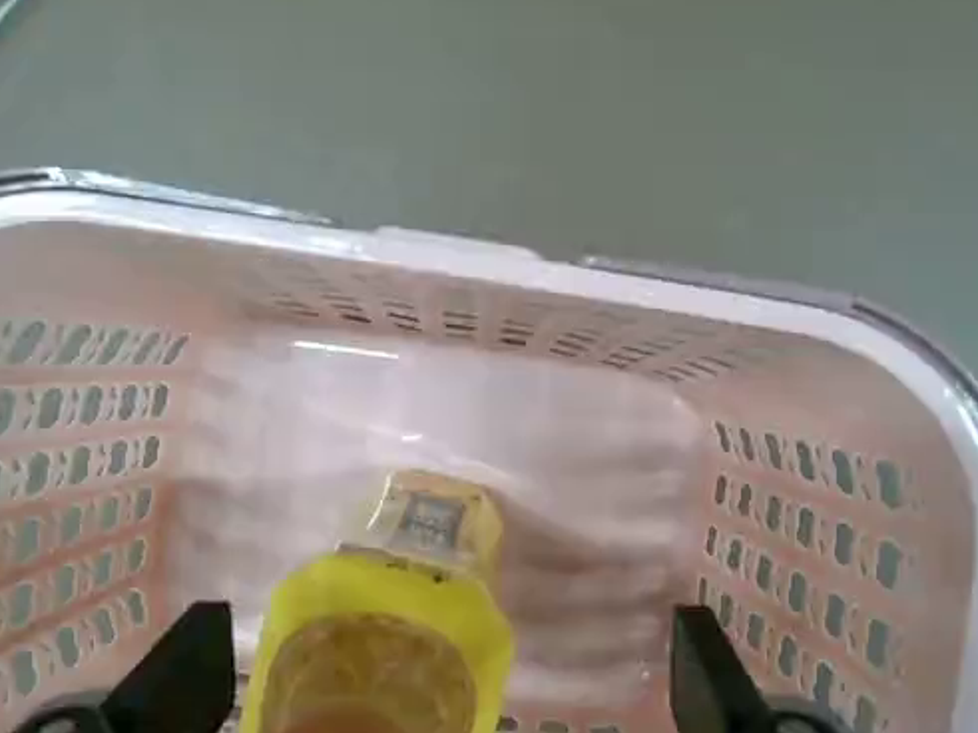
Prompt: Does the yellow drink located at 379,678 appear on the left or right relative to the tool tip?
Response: That's left.

